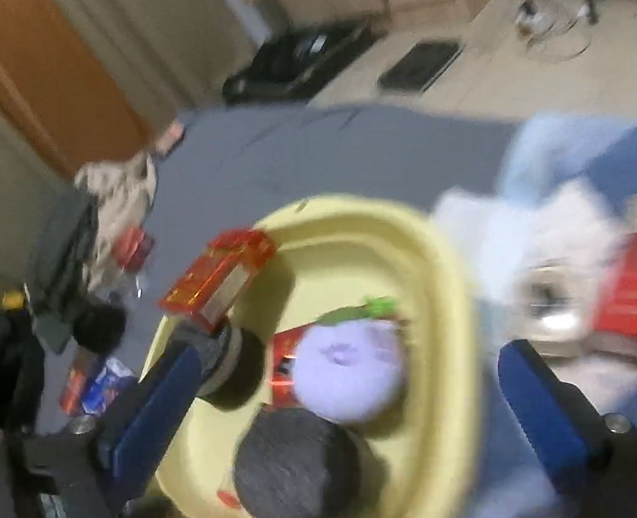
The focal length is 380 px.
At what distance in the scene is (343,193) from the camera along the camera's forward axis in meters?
0.39

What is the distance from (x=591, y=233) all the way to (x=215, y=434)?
12.92 inches

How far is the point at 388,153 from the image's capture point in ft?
1.27

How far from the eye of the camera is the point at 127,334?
453 millimetres

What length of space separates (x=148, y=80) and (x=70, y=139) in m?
0.53

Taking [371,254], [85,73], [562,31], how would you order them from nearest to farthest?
[371,254] < [562,31] < [85,73]

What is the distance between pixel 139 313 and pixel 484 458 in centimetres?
43.0

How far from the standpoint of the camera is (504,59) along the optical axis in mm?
1196

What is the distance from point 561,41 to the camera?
1103 mm

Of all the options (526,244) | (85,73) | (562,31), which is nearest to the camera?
(526,244)

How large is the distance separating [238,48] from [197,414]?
216.0 cm

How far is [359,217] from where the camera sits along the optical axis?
315 mm

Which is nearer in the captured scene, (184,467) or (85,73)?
(184,467)

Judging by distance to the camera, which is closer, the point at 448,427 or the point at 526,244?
the point at 448,427

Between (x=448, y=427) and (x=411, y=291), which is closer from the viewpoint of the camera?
(x=448, y=427)

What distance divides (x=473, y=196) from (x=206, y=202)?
14.43 inches

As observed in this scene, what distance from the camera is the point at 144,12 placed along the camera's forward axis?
61.15 inches

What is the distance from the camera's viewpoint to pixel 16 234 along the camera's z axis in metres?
1.38

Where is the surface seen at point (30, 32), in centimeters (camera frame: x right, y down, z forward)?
(-126.8, -93.5, 112.8)

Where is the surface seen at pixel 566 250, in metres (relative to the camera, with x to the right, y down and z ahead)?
(0.165, -0.003, 0.225)

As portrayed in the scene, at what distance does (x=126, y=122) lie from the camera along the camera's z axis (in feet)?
5.28

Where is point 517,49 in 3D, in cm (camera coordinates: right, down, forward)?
(75.2, -78.5, 119.4)

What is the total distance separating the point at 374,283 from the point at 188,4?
2090 millimetres
